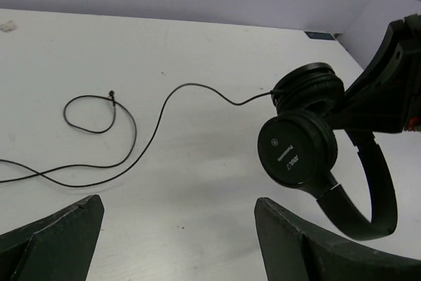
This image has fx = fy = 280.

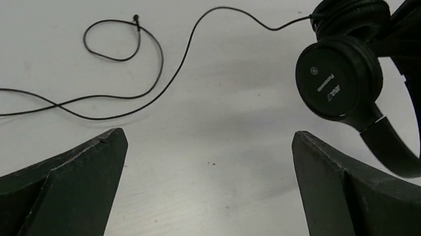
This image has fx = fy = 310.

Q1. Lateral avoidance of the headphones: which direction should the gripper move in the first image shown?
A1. Left.

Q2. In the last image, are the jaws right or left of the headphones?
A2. Left.

